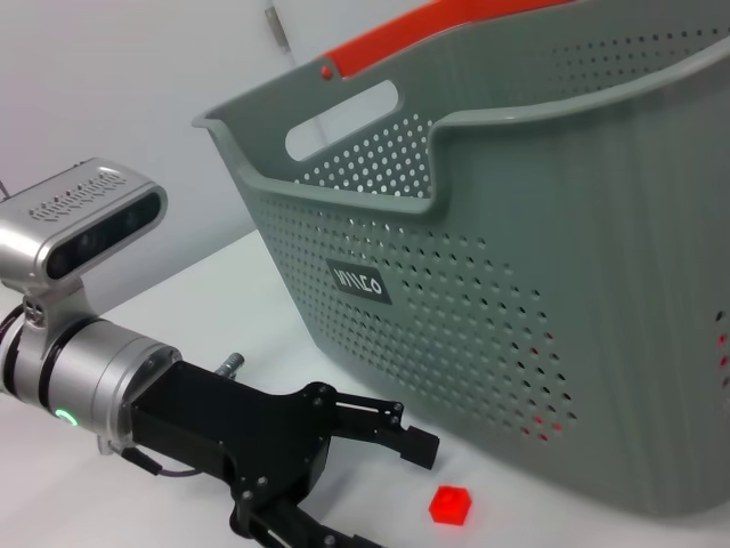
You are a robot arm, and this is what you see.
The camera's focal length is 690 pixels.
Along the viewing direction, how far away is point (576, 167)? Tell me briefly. 21.8 cm from the camera.
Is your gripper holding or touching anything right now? No, the gripper's jaws are open and not holding anything.
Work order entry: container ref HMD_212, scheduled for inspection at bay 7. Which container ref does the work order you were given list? The work order lists container ref HMD_212.
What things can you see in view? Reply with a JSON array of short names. ["robot gripper", "silver camera", "basket", "small red block", "white table", "wall"]
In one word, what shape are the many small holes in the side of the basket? Round
